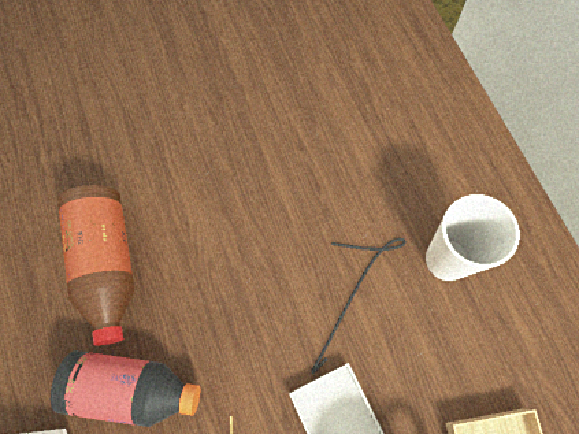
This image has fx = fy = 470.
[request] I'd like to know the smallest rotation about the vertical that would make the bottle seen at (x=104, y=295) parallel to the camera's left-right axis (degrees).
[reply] Roughly 76 deg.
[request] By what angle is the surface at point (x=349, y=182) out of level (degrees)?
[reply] Roughly 0 deg.
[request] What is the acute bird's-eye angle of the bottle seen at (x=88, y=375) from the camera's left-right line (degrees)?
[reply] Roughly 9 deg.
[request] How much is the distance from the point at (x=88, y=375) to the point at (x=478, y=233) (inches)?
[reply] Roughly 17.3 in.
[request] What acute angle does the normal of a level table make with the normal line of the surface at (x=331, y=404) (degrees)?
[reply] Roughly 0 deg.
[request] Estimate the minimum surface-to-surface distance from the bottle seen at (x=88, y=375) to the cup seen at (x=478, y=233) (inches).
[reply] Roughly 11.4 in.
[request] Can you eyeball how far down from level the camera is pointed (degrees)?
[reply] Roughly 70 deg.
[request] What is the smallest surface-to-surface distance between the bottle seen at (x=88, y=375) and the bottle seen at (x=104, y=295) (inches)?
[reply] Roughly 0.3 in.
